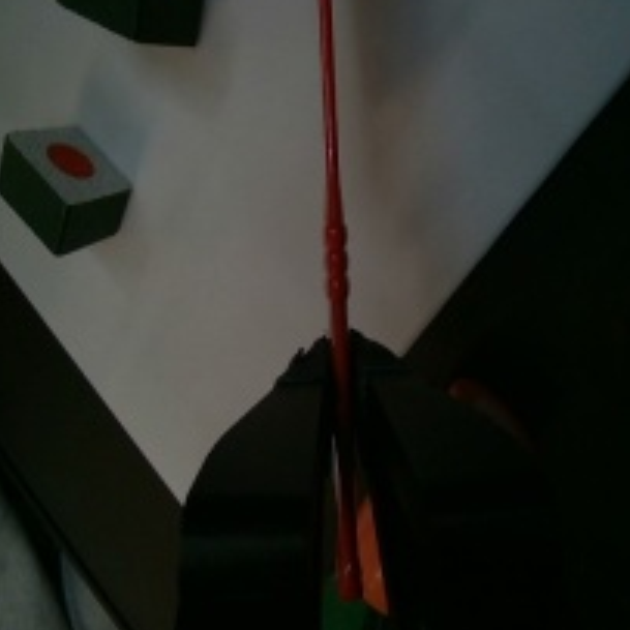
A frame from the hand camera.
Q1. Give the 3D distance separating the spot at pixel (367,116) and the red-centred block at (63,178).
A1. Around 12.5 cm.

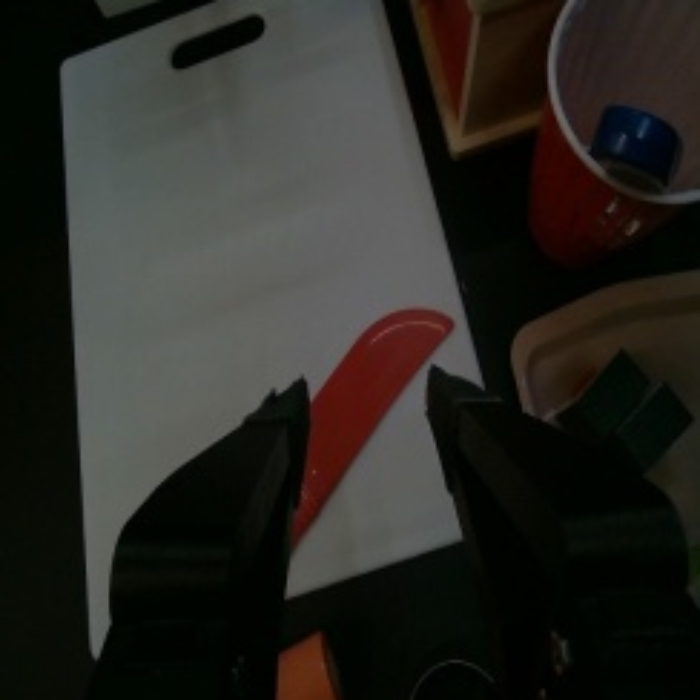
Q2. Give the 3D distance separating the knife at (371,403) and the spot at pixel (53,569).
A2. Around 22.1 cm.

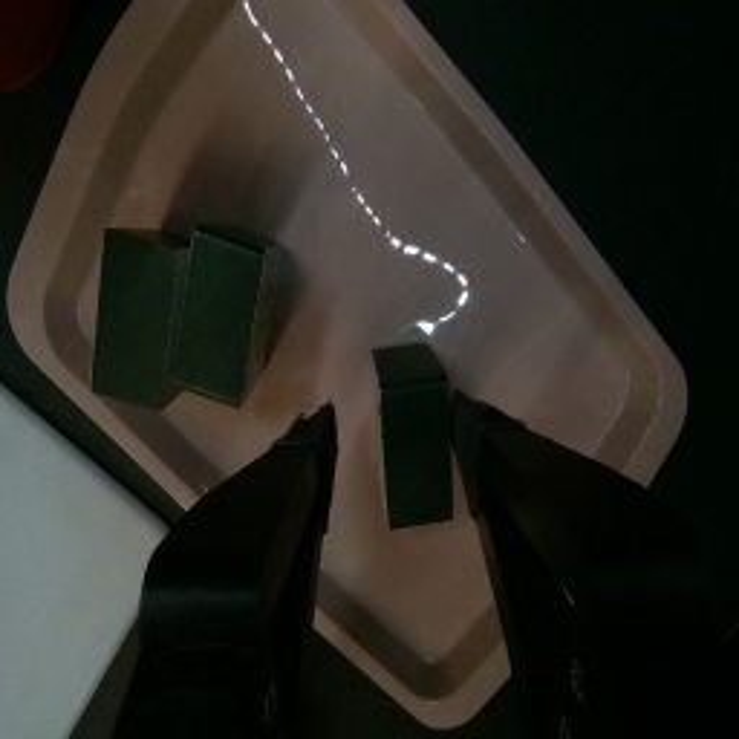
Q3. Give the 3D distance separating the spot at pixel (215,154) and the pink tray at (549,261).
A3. Around 12.4 cm.

